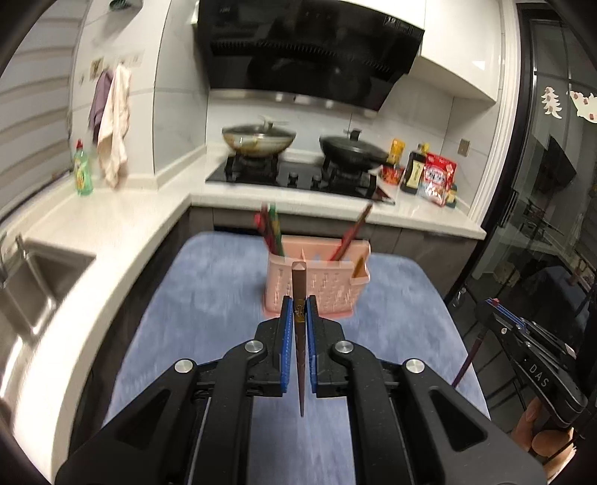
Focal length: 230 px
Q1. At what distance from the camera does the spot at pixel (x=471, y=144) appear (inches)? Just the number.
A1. 36.8

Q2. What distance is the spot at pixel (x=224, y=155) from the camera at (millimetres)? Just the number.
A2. 1153

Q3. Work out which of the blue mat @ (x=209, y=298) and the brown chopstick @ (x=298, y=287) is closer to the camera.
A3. brown chopstick

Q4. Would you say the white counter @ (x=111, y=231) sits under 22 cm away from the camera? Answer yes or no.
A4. no

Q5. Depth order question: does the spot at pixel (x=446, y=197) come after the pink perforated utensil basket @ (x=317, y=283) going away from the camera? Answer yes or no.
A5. yes

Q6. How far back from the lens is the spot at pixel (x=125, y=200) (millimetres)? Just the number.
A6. 599

